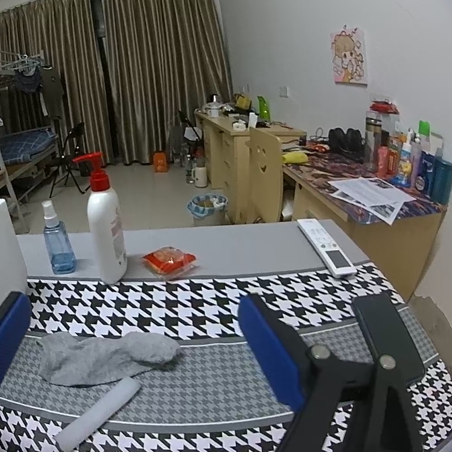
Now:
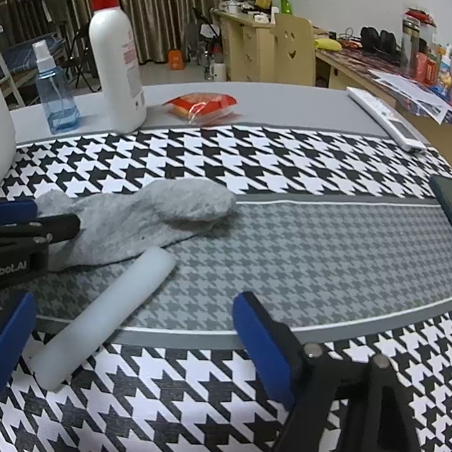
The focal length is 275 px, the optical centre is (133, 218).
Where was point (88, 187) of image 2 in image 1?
[84, 329]
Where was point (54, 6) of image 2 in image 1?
[51, 100]
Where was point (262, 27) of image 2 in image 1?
[239, 136]
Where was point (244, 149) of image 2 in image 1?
[196, 301]
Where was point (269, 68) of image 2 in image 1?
[245, 177]
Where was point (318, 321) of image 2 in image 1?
[225, 419]
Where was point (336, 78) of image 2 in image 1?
[301, 191]
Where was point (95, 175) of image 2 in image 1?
[89, 320]
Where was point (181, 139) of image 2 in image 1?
[151, 292]
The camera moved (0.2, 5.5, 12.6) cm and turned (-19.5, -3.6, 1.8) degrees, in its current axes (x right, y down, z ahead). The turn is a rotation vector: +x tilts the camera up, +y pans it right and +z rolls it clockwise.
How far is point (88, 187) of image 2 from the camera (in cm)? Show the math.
Match in image 1: (84, 329)
Lens distortion: too large to triangulate
Estimated depth ≈ 24.9 cm
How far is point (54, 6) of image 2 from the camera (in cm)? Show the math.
Match in image 1: (51, 100)
Lens distortion: too large to triangulate
Estimated depth ≈ 251.8 cm
